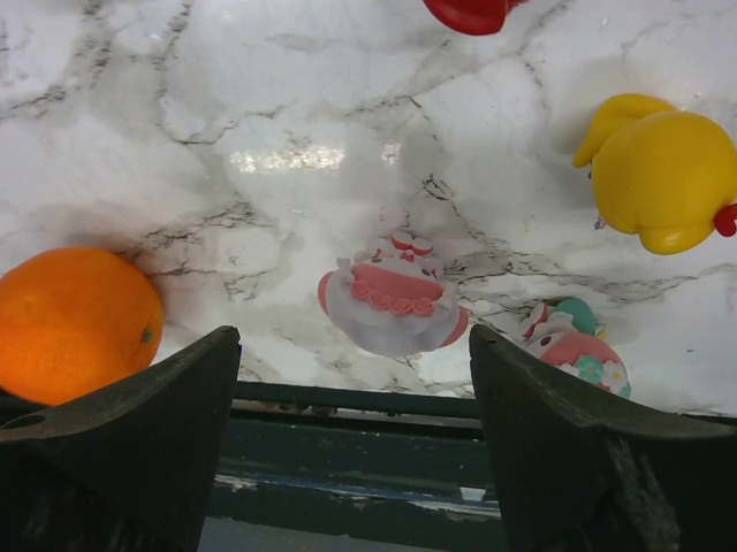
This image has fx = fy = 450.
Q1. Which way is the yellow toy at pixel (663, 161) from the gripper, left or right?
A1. Right.

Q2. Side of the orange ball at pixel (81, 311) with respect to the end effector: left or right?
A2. Left.

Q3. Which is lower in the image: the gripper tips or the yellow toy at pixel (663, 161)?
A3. The gripper tips.

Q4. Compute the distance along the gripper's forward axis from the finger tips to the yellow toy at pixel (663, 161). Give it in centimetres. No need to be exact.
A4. Approximately 2 cm.

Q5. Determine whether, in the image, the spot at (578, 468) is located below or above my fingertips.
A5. Below.

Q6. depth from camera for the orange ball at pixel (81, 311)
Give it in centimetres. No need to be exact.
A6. Approximately 19 cm.

